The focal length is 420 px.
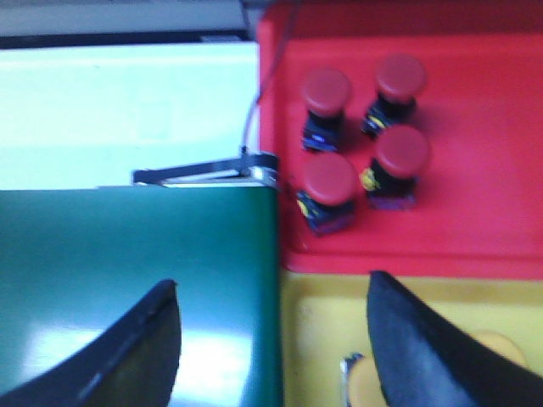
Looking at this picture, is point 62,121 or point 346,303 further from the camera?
point 62,121

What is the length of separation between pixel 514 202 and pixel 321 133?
0.169 metres

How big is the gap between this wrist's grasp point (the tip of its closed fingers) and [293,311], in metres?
0.216

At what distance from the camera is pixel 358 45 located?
41.4cm

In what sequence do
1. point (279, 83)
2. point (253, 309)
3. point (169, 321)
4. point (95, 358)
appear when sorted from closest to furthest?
point (95, 358)
point (169, 321)
point (253, 309)
point (279, 83)

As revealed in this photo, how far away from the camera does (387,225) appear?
1.135 ft

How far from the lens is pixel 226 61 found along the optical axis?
422mm

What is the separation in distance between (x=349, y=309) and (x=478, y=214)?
133mm

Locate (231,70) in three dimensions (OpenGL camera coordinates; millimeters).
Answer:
(-38, 123, -417)

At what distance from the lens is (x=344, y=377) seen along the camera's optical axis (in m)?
0.295

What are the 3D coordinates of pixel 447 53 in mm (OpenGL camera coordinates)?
(172, 135, -405)

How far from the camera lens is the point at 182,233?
11.04 inches

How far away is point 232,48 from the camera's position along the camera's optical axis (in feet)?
1.401

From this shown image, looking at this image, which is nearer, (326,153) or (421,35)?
(326,153)

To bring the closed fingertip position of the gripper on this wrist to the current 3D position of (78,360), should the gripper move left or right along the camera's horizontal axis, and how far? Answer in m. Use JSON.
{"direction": "left", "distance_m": 0.037}

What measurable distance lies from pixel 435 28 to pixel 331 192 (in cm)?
22.9

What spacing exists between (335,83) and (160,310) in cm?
24.9

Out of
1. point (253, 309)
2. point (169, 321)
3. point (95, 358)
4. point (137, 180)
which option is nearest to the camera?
point (95, 358)

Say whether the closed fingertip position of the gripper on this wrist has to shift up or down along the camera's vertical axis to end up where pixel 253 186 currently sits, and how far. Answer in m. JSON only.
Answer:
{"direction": "up", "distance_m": 0.037}

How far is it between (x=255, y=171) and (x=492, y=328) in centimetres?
21.1

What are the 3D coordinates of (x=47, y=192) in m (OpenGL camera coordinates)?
(-0.155, 0.001, -0.296)

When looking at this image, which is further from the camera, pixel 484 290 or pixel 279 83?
pixel 279 83

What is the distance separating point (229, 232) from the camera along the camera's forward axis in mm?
279

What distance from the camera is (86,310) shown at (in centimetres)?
26.6

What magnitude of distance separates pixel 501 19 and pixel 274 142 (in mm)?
245

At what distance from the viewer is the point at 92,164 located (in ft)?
1.265

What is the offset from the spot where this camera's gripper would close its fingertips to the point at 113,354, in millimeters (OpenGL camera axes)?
(-32, 2, 39)
